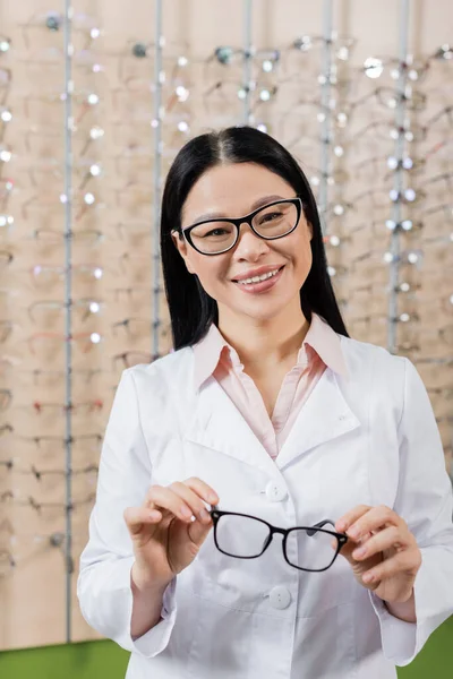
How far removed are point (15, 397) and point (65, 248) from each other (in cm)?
46

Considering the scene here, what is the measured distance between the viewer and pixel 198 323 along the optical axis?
1.14 m

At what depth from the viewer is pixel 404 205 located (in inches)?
93.8

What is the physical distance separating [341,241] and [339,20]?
0.68 metres

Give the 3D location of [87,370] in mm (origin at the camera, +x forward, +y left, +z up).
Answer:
(2203, 410, -92)

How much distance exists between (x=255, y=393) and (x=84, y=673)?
5.46 ft

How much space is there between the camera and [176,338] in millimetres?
1152

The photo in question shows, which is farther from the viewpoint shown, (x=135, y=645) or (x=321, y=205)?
(x=321, y=205)

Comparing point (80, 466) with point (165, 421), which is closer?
point (165, 421)

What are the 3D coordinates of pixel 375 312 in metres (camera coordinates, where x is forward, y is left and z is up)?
(2.42, -0.48, 0.09)

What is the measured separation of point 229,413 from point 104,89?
4.76ft

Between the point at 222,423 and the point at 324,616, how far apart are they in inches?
11.3

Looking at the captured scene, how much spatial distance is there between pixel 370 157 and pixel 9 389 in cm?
131

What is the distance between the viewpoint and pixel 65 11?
2049 mm

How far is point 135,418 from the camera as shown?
3.31 ft

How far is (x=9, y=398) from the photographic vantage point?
7.08ft

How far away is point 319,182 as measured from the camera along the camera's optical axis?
229 centimetres

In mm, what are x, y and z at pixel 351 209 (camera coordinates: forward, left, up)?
(2365, -397, 411)

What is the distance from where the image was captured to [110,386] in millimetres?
2236

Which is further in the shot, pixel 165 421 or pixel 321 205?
pixel 321 205

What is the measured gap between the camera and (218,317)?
43.9 inches
